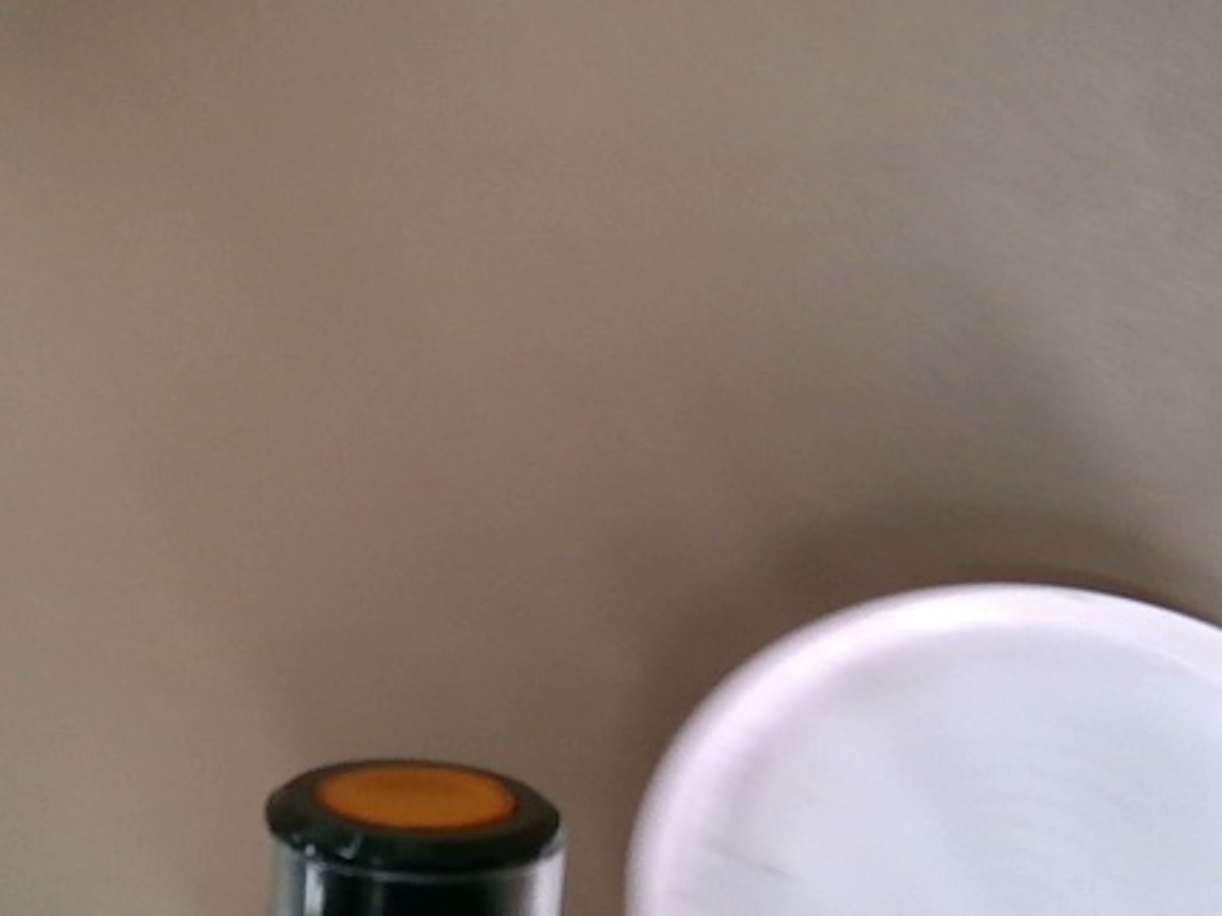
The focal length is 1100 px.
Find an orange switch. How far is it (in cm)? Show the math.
Position in the image: (409, 897)
Opposite edges: (276, 870), (562, 870)
Apparent span = 562 - 276 = 286 px
Physical span ≈ 3.2 cm
Distance from the camera = focal length × physical span / apparent span = 1100 × 3.2 / 286 = 12.3 cm
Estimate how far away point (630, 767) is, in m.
0.314
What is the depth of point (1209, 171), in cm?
23.2
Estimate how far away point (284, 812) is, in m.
0.127
